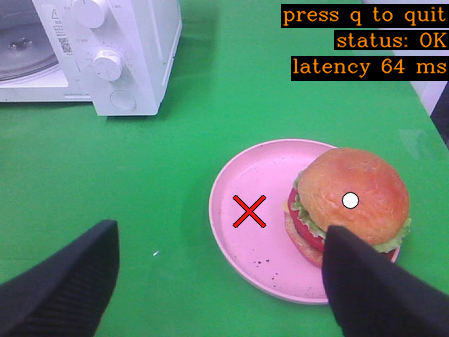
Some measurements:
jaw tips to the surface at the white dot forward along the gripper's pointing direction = 17.0 centimetres
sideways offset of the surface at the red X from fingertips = Right: 3.4 centimetres
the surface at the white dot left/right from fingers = Right: 11.3 centimetres
